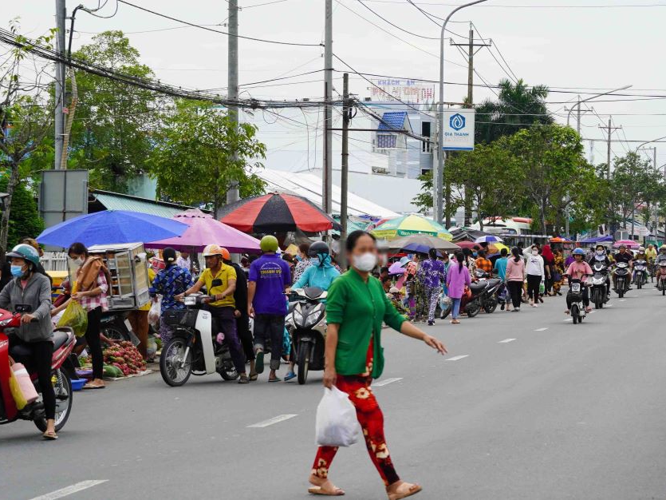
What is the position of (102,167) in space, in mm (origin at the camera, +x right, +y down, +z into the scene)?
(-11698, -4190, 54909)

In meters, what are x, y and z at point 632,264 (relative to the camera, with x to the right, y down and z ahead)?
(12.08, 0.59, 43.19)

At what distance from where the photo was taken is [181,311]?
1336cm

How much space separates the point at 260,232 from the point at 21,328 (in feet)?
53.6

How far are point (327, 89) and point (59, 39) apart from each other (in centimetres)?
959

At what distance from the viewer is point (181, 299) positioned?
45.9 feet

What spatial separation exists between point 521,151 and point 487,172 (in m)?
2.97

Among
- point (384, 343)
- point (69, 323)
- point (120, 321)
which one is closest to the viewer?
point (69, 323)

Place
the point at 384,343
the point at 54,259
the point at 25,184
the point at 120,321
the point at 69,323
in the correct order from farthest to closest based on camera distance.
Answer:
1. the point at 25,184
2. the point at 54,259
3. the point at 384,343
4. the point at 120,321
5. the point at 69,323

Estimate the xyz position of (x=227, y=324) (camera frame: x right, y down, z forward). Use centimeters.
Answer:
(-133, 95, 1368)

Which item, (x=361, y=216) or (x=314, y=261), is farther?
(x=361, y=216)

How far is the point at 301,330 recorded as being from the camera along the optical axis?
1331cm

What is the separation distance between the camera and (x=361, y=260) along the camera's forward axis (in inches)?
276

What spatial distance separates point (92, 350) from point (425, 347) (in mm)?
6751

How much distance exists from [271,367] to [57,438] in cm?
461

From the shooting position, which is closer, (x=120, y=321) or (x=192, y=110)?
(x=120, y=321)

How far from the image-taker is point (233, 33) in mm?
26878

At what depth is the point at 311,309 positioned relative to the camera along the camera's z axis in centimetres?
1329

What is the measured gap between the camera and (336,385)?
707 cm

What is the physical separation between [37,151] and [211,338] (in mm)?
5979

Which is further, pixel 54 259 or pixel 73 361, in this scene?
pixel 54 259

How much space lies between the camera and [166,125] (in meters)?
56.6

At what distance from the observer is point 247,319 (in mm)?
13850
